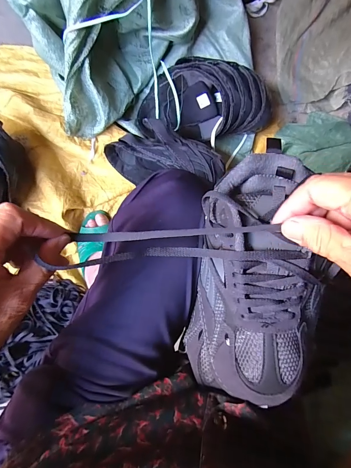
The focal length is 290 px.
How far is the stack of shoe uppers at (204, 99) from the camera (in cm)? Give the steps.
Endpoints: (141, 102), (272, 116)
True span ≈ 31.6 cm
Apparent span = √((272 - 141)² + (116 - 102)²) = 132 px
Distance from the camera = focal length × true span / apparent span = 290 × 31.6 / 132 = 69.4 cm
